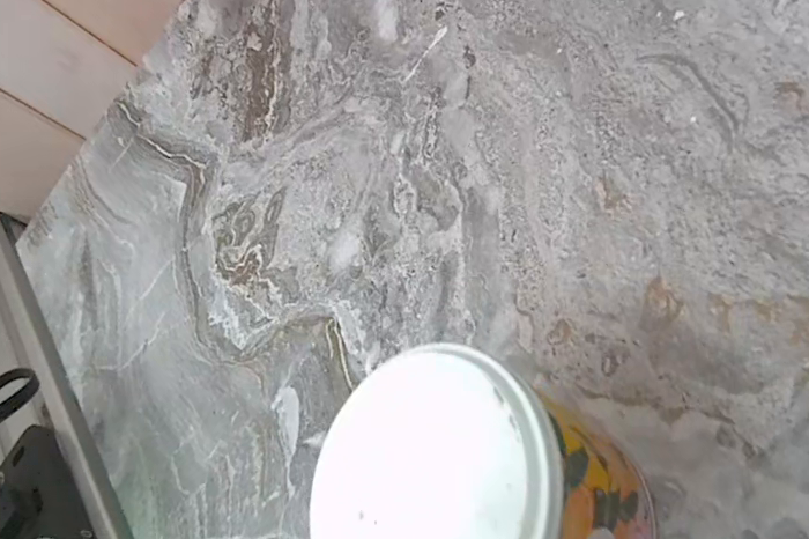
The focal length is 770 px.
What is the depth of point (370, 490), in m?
0.18
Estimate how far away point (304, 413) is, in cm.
30.6
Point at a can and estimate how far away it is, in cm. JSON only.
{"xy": [455, 504], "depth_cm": 16.9}
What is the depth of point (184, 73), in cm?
46.3
